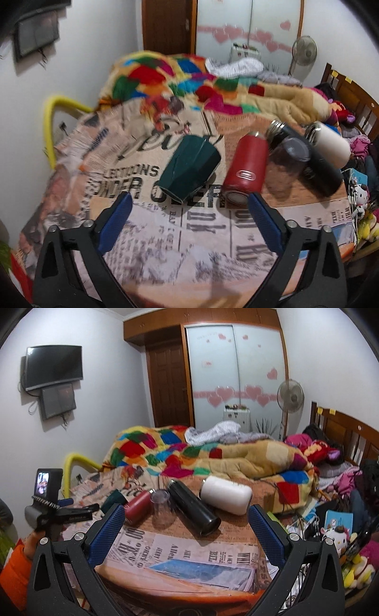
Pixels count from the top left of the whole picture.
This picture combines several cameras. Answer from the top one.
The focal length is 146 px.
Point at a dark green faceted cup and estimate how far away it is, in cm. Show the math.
Pixel: (190, 167)
Endpoints: (170, 157), (208, 180)
Apparent size = √((208 - 170)² + (180 - 157)²) = 44 px
Physical size ≈ 6.3 cm
Distance from the camera = focal length · physical size / apparent size = 146 · 6.3 / 44 = 20.9 cm
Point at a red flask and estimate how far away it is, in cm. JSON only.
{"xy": [247, 167], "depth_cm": 19.0}
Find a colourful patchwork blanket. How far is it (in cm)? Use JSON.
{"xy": [189, 80], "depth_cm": 71.1}
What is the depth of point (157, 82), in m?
0.557
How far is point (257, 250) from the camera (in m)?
0.164
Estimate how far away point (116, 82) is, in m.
0.574
